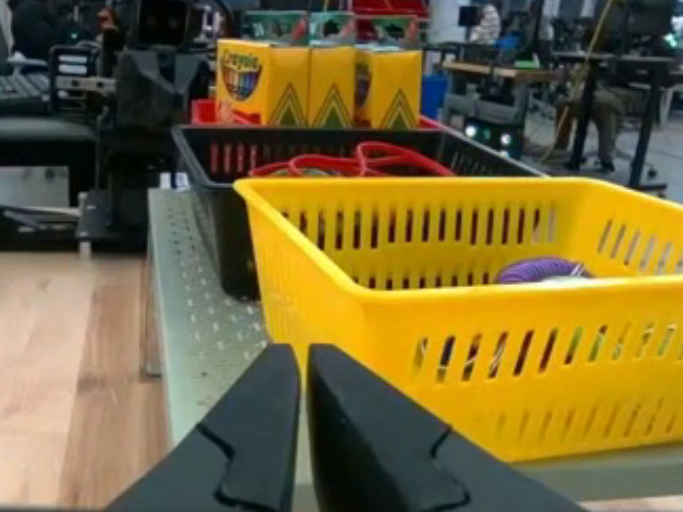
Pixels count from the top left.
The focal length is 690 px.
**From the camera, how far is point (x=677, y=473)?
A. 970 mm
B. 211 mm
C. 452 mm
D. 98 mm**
B.

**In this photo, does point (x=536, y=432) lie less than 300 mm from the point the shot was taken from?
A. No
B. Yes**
B.

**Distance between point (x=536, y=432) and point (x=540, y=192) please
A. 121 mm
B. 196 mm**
A.

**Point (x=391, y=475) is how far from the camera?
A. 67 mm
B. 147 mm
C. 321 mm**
A.

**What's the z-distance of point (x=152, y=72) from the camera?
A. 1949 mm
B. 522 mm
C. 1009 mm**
B.

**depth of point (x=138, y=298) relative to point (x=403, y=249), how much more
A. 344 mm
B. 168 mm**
A.

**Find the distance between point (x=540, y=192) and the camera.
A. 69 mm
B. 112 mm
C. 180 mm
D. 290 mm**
D.

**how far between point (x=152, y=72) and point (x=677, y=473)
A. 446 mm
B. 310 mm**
A.

